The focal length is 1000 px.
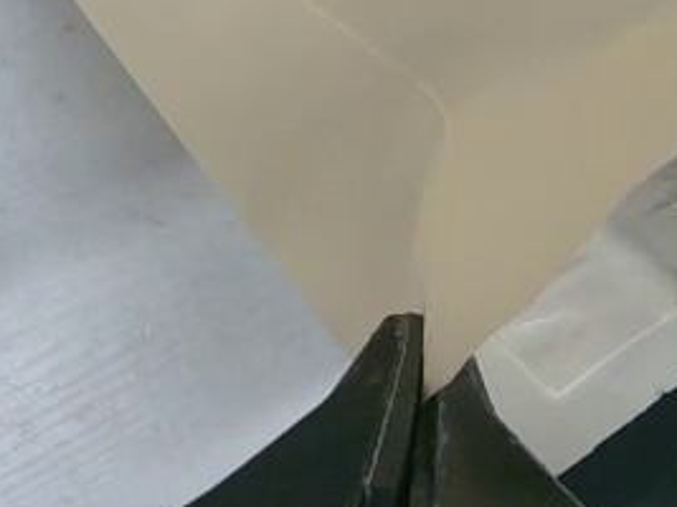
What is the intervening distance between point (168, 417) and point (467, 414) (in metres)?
0.227

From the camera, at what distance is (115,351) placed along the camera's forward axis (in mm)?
311

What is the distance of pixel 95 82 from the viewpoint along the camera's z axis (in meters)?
0.302

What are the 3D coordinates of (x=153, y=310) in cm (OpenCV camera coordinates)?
(-5.6, 1.7, 31.5)

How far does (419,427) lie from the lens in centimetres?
10.3

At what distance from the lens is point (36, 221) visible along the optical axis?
298 millimetres

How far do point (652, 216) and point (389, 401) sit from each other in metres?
0.312

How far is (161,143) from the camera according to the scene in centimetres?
31.2

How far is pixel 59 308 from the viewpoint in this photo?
0.303 metres

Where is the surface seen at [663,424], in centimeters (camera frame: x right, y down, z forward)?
(13.8, 7.3, 41.2)

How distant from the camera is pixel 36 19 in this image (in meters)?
0.294

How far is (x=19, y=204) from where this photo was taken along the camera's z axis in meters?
0.296

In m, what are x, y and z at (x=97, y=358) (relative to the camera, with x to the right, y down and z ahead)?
(-0.071, 0.031, 0.308)

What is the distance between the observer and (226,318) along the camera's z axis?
325mm
